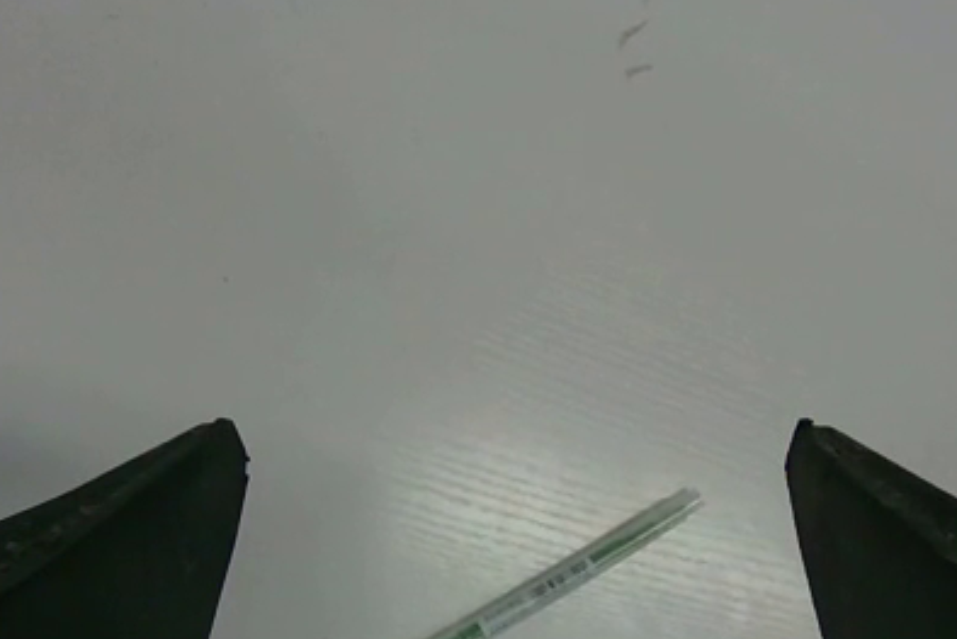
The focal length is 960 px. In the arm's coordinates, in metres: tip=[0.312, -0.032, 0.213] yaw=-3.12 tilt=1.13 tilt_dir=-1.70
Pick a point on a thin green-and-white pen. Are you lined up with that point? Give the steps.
Thin green-and-white pen: pixel (523, 598)
Spot straight below the gripper: (351, 509)
Offset right in the image ≈ 0.063 m
Offset up in the image ≈ -0.031 m
Image right, in the arm's axes = (cos(yaw), sin(yaw)) = (cos(-3.12), sin(-3.12)) = (-1.000, -0.022)
Image up, in the arm's axes = (-sin(yaw), cos(yaw)) = (0.022, -1.000)
Move = offset right × image right + offset up × image up = 0.063 × (-1.000, -0.022) + (-0.031) × (0.022, -1.000) = (-0.064, 0.030) m
Goal = tip + move = (0.312, -0.032) + (-0.064, 0.030) = (0.248, -0.002) m
Distance to move = √((-0.064)² + 0.030²) = 0.071 m
Lined up (within 0.02 m)? 0.071 ≥ 0.02, so no
